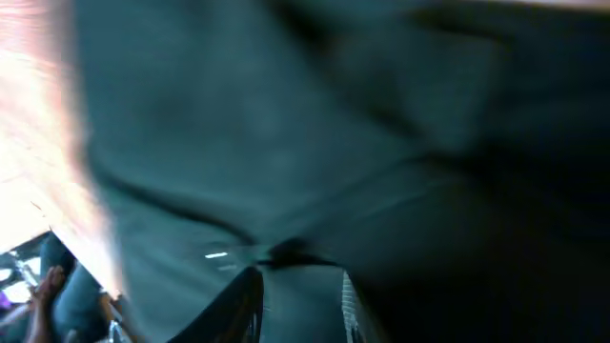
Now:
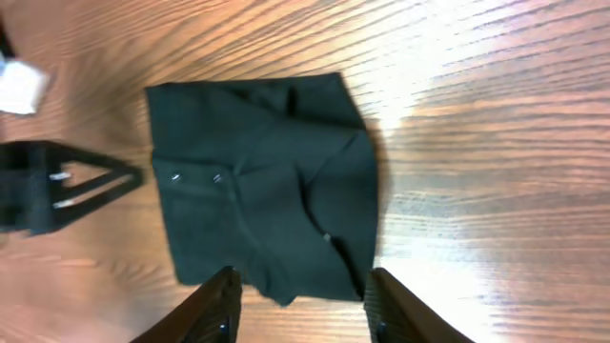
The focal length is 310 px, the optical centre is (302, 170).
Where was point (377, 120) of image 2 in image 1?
out of view
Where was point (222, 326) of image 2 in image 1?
on the gripper
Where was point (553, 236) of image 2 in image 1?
out of view
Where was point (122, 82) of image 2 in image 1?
out of view
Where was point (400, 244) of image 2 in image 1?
out of view
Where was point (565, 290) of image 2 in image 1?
out of view
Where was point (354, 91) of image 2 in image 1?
out of view
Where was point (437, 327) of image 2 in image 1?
on the gripper
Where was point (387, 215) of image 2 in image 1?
out of view
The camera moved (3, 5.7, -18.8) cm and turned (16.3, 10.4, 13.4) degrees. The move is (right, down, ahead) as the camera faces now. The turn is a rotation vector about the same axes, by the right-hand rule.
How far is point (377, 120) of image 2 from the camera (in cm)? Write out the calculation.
Match in image 1: out of view, so can't triangulate
Estimated depth ≈ 25.8 cm
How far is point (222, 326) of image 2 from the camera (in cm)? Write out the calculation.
Match in image 1: it moves with the camera, so can't triangulate
Estimated depth ≈ 8.0 cm
